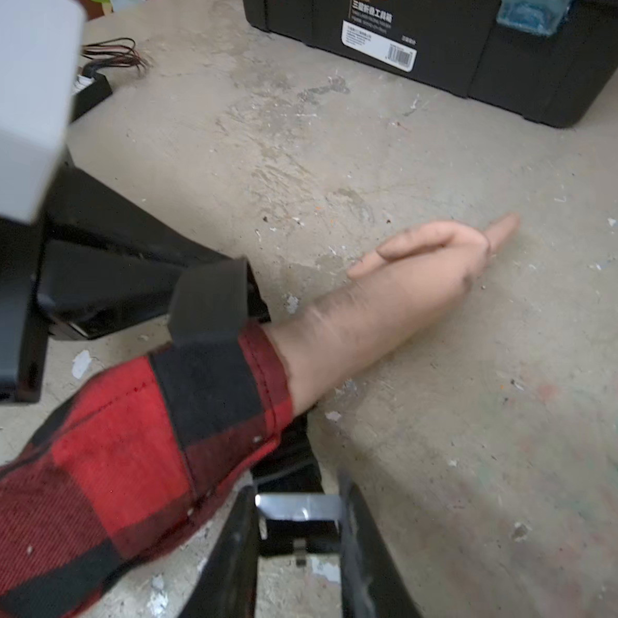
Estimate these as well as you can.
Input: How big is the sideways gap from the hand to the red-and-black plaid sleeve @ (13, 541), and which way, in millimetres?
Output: Left: 82 mm.
